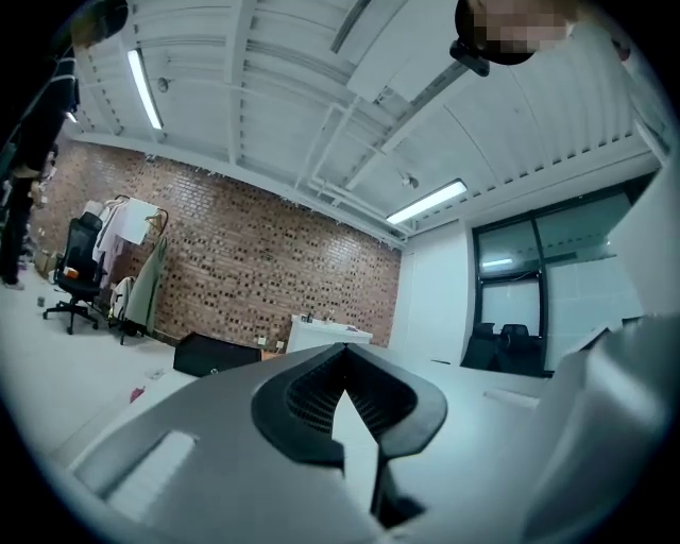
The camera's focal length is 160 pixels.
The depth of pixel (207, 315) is 1.58 metres.
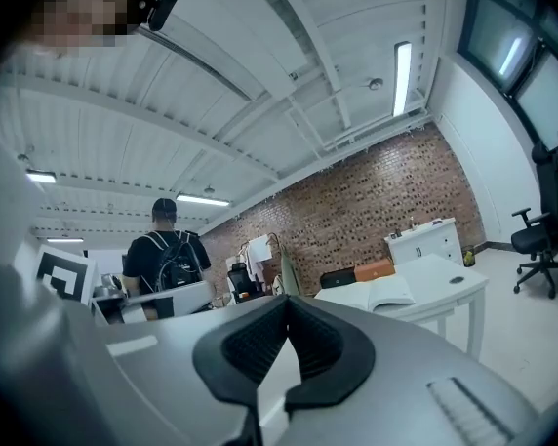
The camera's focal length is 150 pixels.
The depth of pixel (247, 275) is 2.90 metres.
